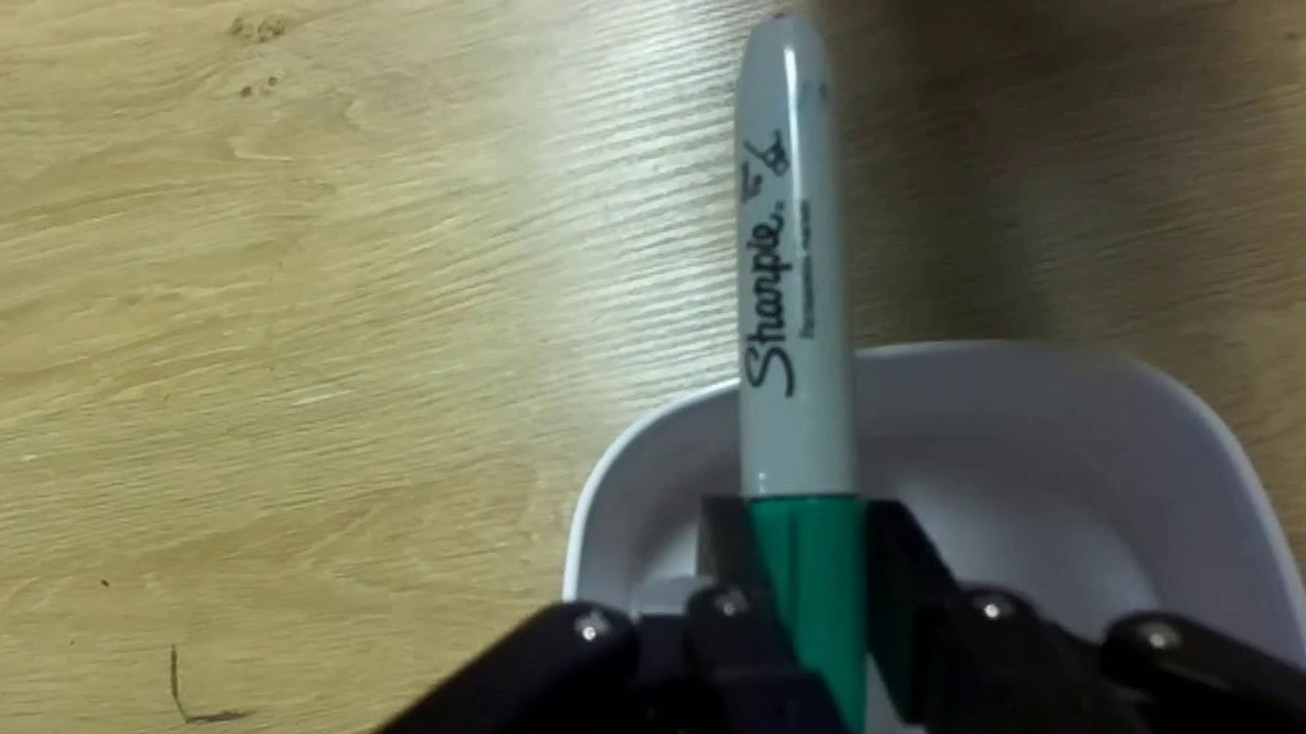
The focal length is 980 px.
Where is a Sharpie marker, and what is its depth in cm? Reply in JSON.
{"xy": [793, 303], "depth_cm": 17.1}
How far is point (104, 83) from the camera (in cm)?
40.4
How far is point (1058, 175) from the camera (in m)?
0.317
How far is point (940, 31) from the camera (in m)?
0.335
